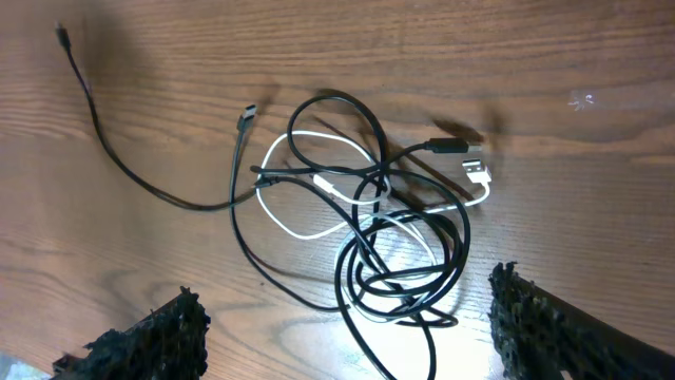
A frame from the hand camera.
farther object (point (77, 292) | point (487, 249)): Point (77, 292)
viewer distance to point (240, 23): 34.5 cm
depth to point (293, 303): 38.6 cm
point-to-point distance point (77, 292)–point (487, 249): 62.6 cm
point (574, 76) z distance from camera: 24.6 cm
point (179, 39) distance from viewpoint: 37.9 cm
